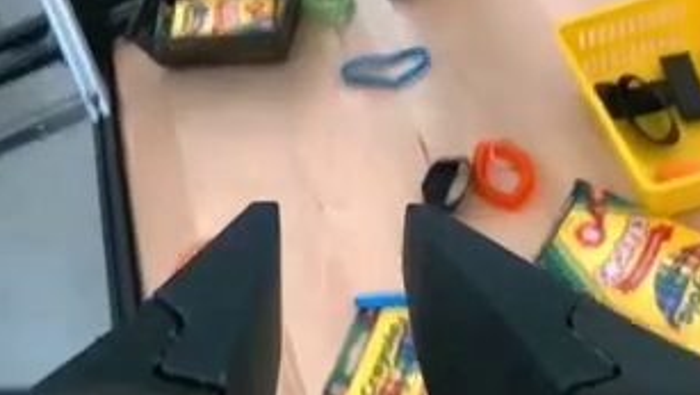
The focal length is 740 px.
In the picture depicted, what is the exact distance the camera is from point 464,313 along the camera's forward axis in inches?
3.40

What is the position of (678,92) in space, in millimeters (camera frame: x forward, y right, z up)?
(522, 223, 73)

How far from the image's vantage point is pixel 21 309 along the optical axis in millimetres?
1621

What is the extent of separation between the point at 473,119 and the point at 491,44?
0.079m

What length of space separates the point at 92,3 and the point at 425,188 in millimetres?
399

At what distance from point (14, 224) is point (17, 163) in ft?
0.691

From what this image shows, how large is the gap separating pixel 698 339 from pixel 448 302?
1.287 ft

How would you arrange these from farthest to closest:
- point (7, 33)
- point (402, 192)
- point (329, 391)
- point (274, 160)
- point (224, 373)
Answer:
point (7, 33) > point (274, 160) > point (402, 192) > point (329, 391) > point (224, 373)

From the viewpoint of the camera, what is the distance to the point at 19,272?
1.683 metres

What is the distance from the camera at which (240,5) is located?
669mm

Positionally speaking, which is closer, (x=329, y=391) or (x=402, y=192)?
(x=329, y=391)

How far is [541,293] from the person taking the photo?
0.081 meters

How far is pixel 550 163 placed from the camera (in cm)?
53.4

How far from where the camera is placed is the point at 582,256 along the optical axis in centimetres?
47.4

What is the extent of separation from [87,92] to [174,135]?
110 mm

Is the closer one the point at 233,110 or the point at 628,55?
the point at 628,55

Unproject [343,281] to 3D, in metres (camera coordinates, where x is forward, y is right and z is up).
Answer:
(0.520, -0.006, -0.056)

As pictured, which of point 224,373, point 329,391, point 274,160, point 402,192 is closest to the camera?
point 224,373

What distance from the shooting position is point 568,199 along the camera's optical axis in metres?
0.496

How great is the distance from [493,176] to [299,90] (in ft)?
0.626

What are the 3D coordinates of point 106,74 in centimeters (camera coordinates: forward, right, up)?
(70.1, -24.0, 12.0)

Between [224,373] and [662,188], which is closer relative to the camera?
[224,373]

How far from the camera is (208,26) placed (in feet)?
2.164
